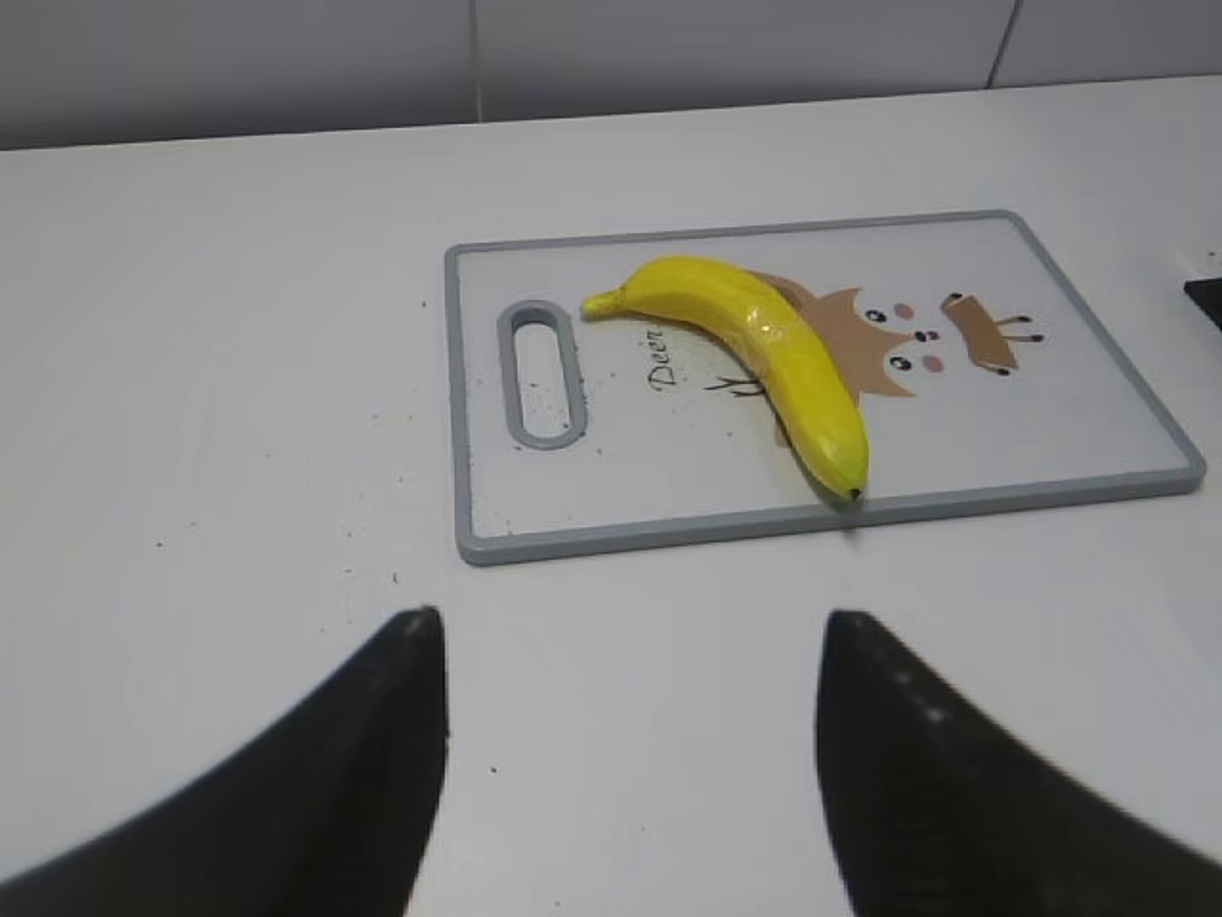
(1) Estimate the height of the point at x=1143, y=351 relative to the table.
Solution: 0.0 cm.
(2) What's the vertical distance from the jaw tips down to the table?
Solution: 23.1 cm.
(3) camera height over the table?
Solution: 34.1 cm.
